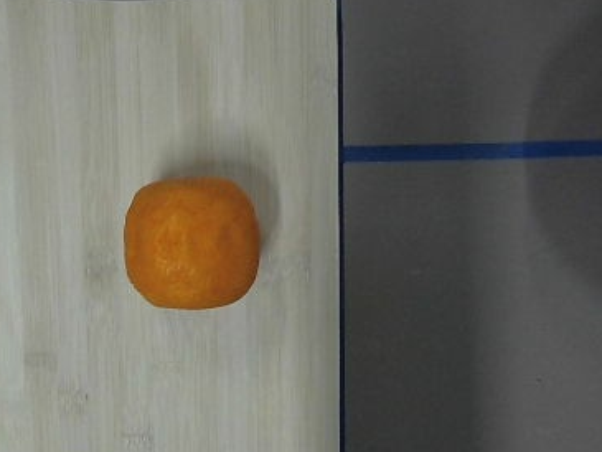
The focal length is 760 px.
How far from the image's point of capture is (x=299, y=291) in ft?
1.363

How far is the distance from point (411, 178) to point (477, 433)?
0.157m

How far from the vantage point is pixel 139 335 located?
417mm

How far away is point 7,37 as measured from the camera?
0.381 metres

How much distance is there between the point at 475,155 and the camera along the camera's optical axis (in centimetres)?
41.8

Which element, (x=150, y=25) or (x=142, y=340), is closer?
(x=150, y=25)

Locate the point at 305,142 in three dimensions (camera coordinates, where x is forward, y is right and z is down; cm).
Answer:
(39.8, 0.3, -4.4)

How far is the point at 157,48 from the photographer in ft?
1.263

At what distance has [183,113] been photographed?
39.2 cm

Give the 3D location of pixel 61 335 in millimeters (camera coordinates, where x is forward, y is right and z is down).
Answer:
(416, -129, 59)

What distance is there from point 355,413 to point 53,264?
18.9 centimetres

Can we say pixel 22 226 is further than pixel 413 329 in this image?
No

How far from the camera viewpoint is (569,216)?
428 mm

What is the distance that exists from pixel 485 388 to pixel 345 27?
0.221 m

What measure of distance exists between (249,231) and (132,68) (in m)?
0.104

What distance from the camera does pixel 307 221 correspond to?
1.337 feet

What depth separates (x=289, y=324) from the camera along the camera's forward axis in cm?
41.9

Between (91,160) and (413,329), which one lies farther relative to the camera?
(413,329)

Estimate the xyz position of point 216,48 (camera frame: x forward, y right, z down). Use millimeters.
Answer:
(386, -43, -90)

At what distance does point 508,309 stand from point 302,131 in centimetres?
15.8

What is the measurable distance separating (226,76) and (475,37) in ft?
0.441
